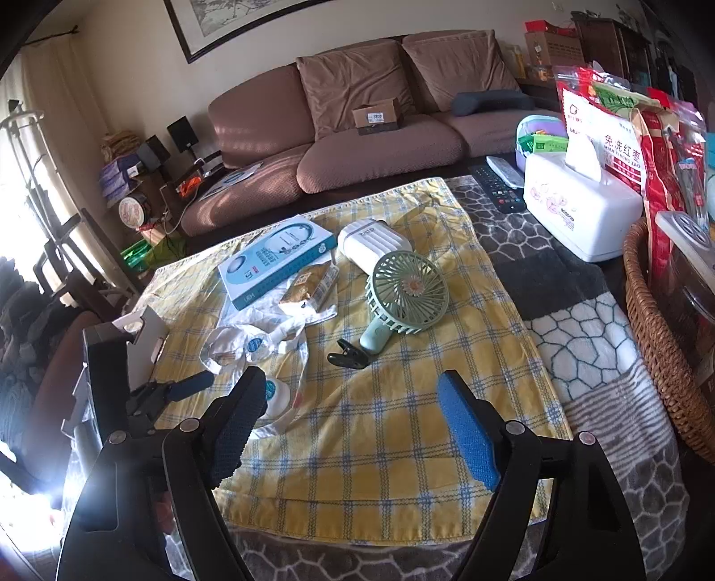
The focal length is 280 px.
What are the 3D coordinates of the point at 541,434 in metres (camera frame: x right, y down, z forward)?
(0.150, 0.108, 0.158)

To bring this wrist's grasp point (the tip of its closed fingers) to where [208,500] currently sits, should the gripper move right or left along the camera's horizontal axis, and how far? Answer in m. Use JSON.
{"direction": "left", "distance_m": 0.035}

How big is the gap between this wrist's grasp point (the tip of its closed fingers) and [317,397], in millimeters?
141

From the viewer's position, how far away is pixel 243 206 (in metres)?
1.001

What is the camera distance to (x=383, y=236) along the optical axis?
0.340 metres

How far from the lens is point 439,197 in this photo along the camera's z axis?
0.451 meters

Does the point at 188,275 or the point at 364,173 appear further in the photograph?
the point at 364,173

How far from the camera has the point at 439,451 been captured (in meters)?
0.182

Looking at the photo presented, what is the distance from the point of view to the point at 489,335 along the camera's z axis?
237 millimetres

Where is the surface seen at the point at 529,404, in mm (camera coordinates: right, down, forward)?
(147, 89, 179)

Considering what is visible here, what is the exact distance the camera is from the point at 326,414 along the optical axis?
0.757 ft

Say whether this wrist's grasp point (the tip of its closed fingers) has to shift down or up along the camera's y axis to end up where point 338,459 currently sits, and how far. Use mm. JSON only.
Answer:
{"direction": "down", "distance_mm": 99}

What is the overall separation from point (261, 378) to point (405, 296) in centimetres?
17.7

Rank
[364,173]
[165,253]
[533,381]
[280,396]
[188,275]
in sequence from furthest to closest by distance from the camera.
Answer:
[165,253]
[364,173]
[188,275]
[280,396]
[533,381]

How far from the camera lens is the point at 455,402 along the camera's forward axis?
9.4 cm

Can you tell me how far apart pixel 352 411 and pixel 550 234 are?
344 mm

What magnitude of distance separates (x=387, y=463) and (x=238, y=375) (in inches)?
7.78

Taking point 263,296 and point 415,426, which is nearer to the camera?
point 415,426

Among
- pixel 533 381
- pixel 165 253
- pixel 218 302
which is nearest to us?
pixel 533 381

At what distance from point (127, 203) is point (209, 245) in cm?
92.0

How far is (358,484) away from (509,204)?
420 mm

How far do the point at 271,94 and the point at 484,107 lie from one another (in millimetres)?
1119

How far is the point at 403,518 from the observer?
0.491 feet

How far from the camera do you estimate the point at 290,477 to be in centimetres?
19.6

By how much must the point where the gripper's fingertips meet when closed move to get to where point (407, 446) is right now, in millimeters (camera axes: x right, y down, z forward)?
(44, 83, 65)

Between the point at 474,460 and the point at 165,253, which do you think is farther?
the point at 165,253

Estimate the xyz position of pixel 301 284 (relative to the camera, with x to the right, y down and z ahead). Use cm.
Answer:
(-6.0, -1.5, 33.2)
